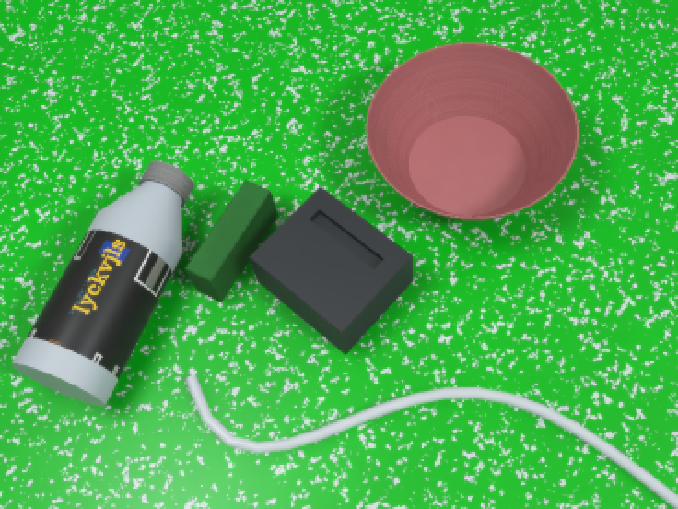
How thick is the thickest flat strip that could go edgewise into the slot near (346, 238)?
0.3 in
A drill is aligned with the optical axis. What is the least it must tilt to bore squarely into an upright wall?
64 deg
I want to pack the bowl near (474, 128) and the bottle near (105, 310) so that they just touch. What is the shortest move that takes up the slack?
4.3 in
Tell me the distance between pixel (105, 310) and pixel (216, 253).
2.7 in
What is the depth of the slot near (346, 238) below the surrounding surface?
0.2 in
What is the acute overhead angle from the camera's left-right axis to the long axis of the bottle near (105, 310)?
69 deg
